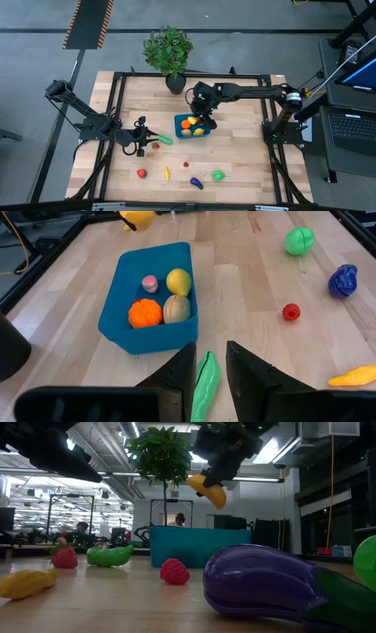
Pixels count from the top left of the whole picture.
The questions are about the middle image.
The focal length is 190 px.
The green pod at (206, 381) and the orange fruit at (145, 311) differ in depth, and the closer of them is the green pod.
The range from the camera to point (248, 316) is 291mm.
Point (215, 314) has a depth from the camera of 305mm.
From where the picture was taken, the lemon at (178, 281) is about 313mm away.
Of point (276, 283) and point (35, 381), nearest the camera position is point (35, 381).
